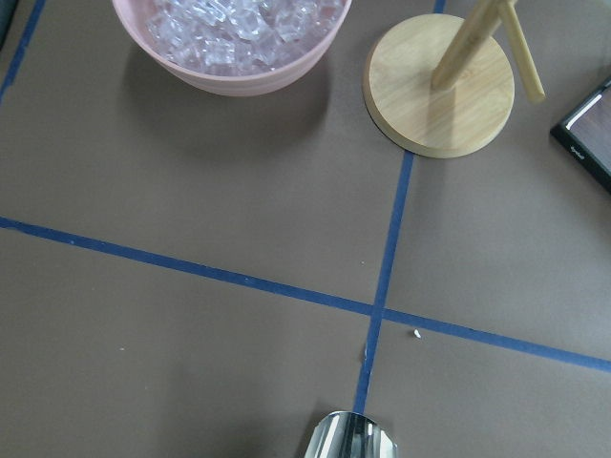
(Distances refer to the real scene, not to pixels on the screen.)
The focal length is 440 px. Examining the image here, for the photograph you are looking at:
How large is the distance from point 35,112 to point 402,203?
14.57 inches

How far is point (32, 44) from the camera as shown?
0.446m

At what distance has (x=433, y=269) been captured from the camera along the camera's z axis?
41.6cm

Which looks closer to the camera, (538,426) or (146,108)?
(538,426)

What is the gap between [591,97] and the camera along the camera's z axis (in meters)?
0.440

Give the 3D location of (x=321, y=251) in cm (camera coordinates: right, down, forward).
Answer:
(1.4, 2.3, 41.6)

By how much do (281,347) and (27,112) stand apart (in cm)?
33.7

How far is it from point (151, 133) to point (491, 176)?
33.6 centimetres

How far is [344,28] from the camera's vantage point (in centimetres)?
46.0

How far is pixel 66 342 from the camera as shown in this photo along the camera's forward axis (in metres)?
0.394

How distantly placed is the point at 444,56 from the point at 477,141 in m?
0.087

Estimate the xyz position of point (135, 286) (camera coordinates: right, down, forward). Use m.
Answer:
(-0.157, 0.054, 0.405)

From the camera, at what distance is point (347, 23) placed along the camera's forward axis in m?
0.461

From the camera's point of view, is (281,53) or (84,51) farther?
(84,51)

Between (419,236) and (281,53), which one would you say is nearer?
(281,53)

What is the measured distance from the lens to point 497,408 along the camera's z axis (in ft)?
1.292

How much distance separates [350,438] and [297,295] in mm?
129

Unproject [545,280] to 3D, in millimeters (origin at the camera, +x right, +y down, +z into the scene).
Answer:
(226, 50, 417)

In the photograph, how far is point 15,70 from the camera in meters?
0.440

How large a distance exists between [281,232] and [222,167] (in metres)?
0.085

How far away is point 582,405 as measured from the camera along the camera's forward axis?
0.396 m
